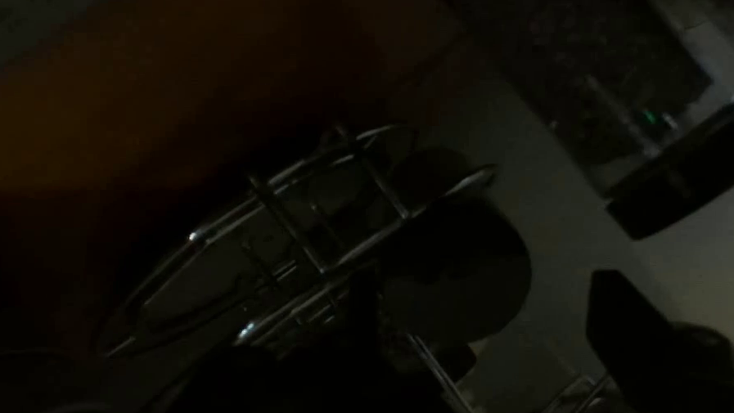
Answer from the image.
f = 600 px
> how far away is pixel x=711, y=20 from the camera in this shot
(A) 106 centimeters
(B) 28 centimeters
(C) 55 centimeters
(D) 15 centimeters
(D) 15 centimeters
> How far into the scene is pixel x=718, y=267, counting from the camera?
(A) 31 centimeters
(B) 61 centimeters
(A) 31 centimeters
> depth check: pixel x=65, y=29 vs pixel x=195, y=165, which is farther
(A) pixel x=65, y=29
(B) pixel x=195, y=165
(B) pixel x=195, y=165
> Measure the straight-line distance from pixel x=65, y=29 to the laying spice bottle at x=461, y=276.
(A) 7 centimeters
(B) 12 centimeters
(B) 12 centimeters
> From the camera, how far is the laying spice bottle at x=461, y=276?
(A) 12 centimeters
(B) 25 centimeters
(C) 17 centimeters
(C) 17 centimeters
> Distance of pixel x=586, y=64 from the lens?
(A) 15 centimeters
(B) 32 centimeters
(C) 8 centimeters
(A) 15 centimeters
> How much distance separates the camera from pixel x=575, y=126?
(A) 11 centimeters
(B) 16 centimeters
(B) 16 centimeters
